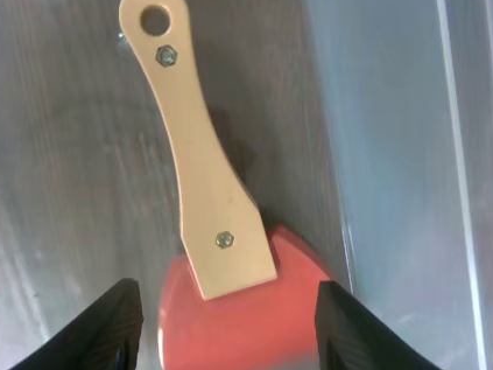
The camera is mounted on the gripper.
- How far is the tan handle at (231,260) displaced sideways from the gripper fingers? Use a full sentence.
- To line the gripper up with the tan handle at (231,260), it needs to move 0.003 m right.
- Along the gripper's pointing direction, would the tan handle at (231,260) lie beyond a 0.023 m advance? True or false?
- True
